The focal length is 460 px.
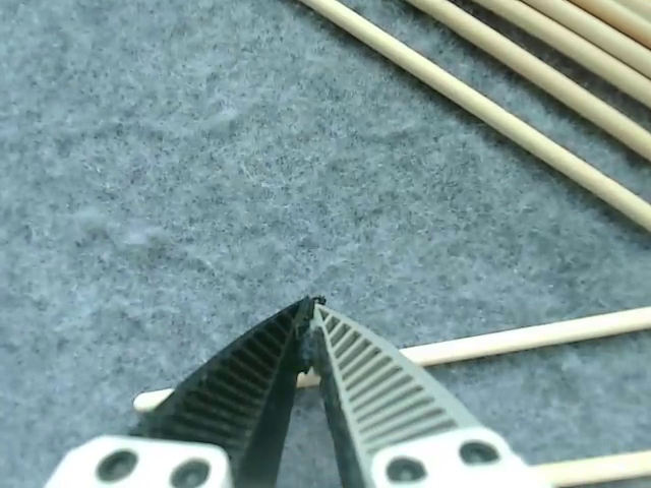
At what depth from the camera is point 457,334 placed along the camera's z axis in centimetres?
12.8

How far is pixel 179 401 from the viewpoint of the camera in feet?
0.29

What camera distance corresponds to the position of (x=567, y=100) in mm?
129

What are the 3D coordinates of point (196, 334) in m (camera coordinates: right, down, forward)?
(-0.038, 0.027, 0.136)

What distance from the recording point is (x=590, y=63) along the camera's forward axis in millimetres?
129

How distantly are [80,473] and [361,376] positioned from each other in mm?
52

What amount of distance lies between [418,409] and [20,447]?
0.13 m

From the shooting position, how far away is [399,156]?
13.5 cm

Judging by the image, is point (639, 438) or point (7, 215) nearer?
point (639, 438)

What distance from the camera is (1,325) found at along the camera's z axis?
14.3 cm

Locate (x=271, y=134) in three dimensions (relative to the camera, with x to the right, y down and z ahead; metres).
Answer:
(-0.017, -0.033, 0.140)

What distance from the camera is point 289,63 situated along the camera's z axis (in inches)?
5.55

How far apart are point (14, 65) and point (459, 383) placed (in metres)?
0.17

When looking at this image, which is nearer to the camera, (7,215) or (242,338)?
(242,338)

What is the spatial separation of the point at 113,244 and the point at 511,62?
0.424 feet

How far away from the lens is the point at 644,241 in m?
0.13

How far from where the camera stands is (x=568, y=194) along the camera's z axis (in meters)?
0.13

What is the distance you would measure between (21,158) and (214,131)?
6.4 cm

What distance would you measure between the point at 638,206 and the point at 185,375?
134mm

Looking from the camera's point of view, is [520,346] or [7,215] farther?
[7,215]

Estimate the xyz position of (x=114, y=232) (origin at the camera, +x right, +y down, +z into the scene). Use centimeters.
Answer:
(-6.5, -0.3, 14.2)
